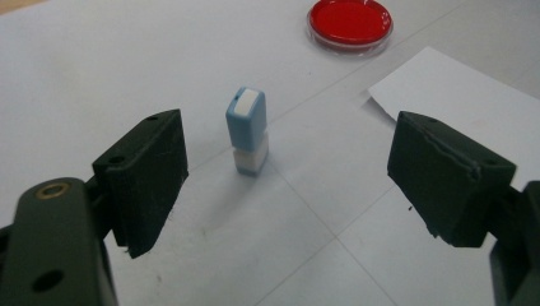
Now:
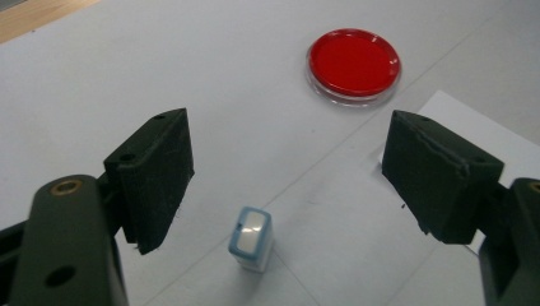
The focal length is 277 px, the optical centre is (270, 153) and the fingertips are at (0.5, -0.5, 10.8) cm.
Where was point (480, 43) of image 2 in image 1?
[468, 13]
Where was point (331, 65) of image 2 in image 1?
[329, 22]
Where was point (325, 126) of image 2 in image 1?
[322, 70]
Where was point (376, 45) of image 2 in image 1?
[369, 7]
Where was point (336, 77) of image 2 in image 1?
[334, 30]
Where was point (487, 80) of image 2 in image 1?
[473, 41]
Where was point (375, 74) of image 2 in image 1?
[369, 28]
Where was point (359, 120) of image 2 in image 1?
[354, 66]
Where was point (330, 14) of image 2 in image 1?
out of view
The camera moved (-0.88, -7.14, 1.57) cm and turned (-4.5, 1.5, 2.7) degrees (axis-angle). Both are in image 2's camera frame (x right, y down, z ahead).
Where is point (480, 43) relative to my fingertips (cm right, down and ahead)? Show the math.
In image 1: (468, 13)
Lens distortion: small
With the camera's turn undone = (468, 13) rotated by (4.5, -1.5, -2.7) degrees = (458, -22)
Parallax in y = -22 - 43 = -65 px
Pixels from centre = -22 - 153 = -175 px
Depth = (focal length · move down - pixels from centre · move ahead) / parallax = (277 · (-7.14) - (-175) · 1.57) / (-65) = (-1977.78 - (-274.75)) / (-65) = -1703.03 / (-65) = 26.2 cm
Right of the camera ≈ 20.1 cm
Down from the camera ≈ -10.4 cm
From the fingertips = (right, down, depth) - fingertips = (20.1, -10.4, 26.2) - (0.5, -0.5, 10.8) = (19.6, -9.9, 15.4) cm
Between the fingers? no
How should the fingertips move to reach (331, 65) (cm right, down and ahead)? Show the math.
In image 1: (329, 22)
Lens distortion: small
With the camera's turn undone = (329, 22) rotated by (4.5, -1.5, -2.7) degrees = (317, -8)
Parallax in y = -8 - 65 = -73 px
Pixels from centre = -8 - 153 = -161 px
Depth = (focal length · move down - pixels from centre · move ahead) / parallax = (277 · (-7.14) - (-161) · 1.57) / (-73) = (-1977.78 - (-252.77)) / (-73) = -1725.01 / (-73) = 23.6 cm
Right of the camera = (x - centre x) · depth / focal length = (331 - 270) · 23.6 / 277 = 5.2 cm
Down from the camera = (y - centre y) · depth / focal length = (65 - 153) · 23.6 / 277 = -7.5 cm
From the fingertips = (right, down, depth) - fingertips = (5.2, -7.5, 23.6) - (0.5, -0.5, 10.8) = (4.7, -7.0, 12.8) cm
Between the fingers? no
